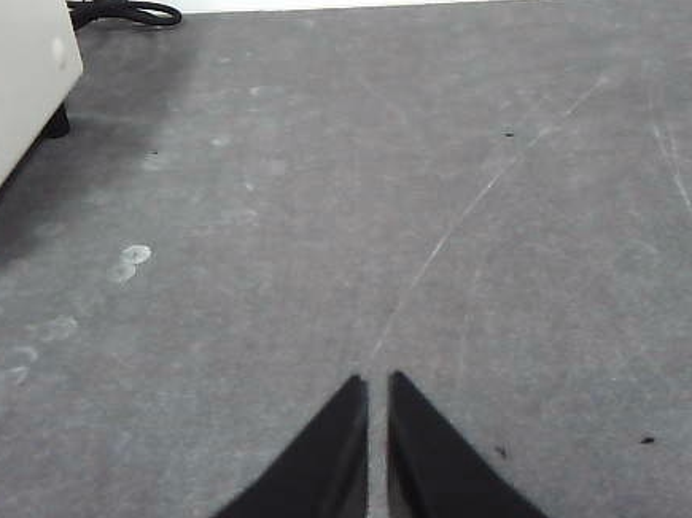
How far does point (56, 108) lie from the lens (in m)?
0.44

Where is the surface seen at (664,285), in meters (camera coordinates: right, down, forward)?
(0.145, 0.012, 0.323)

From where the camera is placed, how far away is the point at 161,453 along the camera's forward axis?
0.26 m

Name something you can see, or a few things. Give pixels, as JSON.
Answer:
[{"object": "power cord", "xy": [115, 3]}]

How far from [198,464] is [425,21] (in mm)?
494

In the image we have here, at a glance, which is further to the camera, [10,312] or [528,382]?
[10,312]

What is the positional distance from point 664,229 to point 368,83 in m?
0.25

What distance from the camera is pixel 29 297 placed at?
0.34 m

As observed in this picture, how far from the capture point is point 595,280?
0.33 meters

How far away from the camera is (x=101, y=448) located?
0.27 meters

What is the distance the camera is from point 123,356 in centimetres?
30.5

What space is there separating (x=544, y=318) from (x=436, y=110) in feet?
0.72

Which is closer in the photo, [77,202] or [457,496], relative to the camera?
[457,496]

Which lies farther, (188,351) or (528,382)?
(188,351)

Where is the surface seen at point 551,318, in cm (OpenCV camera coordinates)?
(8.9, 2.6, 30.9)

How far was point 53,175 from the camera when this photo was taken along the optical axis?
1.420 feet

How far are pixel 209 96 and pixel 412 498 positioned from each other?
46.7cm

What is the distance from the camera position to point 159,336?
1.032ft
